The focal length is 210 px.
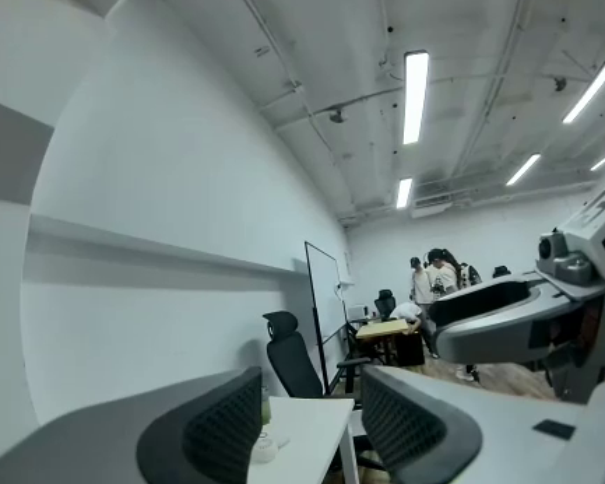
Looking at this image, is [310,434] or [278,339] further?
[278,339]

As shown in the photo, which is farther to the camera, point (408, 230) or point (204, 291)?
point (408, 230)

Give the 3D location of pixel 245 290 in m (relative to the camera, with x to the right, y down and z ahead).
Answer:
(-0.379, 0.313, 1.340)

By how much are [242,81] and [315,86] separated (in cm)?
65.3

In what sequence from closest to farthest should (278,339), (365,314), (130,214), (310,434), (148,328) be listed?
(310,434), (130,214), (148,328), (278,339), (365,314)

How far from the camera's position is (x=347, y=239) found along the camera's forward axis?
5332 mm

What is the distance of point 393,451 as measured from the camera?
6.2 cm

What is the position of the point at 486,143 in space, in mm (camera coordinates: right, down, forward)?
(3395, -1943, 3031)

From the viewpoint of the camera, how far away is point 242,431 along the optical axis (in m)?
0.083

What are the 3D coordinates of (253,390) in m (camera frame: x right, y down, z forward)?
(-0.027, 0.079, 0.096)

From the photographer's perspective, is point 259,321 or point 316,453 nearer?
point 316,453

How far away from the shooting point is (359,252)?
5139 millimetres

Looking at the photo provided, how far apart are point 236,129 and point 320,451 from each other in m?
1.798

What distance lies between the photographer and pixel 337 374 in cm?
255.5

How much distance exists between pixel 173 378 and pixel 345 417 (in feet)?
2.311

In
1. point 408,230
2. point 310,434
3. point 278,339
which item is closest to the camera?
point 310,434

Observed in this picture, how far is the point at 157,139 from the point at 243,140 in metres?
0.823

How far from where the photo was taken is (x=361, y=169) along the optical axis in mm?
3492

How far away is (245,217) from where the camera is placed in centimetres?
128.9

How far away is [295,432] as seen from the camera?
53.1 centimetres

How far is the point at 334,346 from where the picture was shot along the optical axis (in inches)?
112.06

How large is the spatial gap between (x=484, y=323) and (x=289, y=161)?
101.17 inches

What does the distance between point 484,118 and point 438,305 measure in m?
3.846
